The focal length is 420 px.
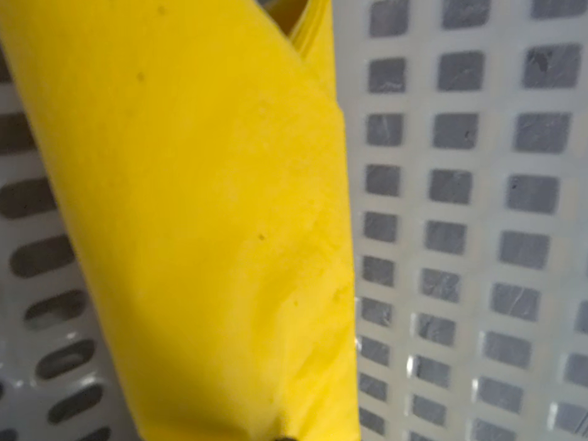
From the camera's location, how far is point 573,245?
3.27 inches

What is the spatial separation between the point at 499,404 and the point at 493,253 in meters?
0.032

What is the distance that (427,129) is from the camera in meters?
0.090

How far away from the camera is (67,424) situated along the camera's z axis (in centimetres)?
7.9

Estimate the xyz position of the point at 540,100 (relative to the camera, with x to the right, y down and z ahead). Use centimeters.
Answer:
(4.0, -1.9, 7.9)

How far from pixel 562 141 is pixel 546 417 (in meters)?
0.052

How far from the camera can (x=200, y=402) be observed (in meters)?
0.067

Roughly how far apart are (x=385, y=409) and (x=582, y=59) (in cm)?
8.4

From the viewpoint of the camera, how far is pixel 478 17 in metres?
0.079

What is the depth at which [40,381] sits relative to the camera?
0.242 ft

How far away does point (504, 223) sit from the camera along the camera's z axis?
0.286ft

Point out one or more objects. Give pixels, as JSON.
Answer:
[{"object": "napkin", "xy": [203, 183]}]

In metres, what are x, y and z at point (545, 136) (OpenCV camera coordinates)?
(0.042, -0.013, 0.081)

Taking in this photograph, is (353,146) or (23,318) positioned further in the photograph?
(353,146)

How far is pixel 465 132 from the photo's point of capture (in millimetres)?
87

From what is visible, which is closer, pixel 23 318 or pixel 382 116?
pixel 23 318

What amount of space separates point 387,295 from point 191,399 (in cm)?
5.6
